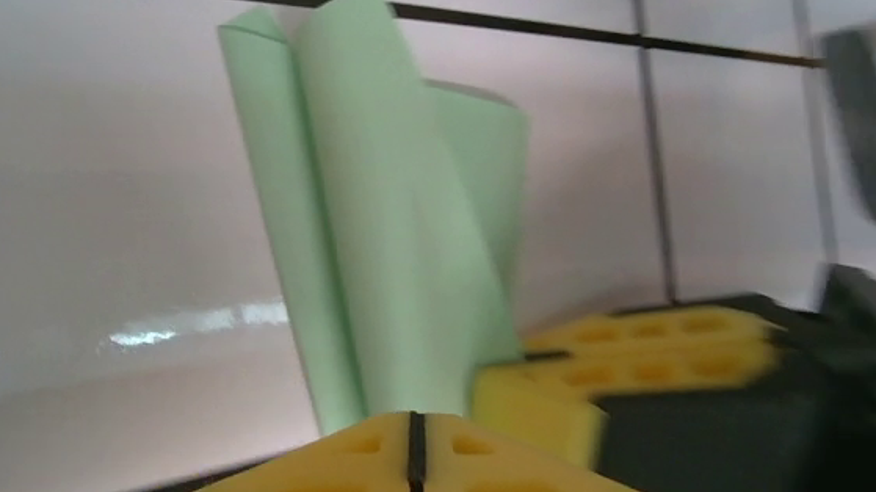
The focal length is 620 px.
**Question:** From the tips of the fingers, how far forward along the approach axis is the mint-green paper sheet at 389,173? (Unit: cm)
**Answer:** roughly 5.9cm

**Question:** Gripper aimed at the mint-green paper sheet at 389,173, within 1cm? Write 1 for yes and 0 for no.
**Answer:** 0

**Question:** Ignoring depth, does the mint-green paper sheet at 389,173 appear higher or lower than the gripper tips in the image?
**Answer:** higher

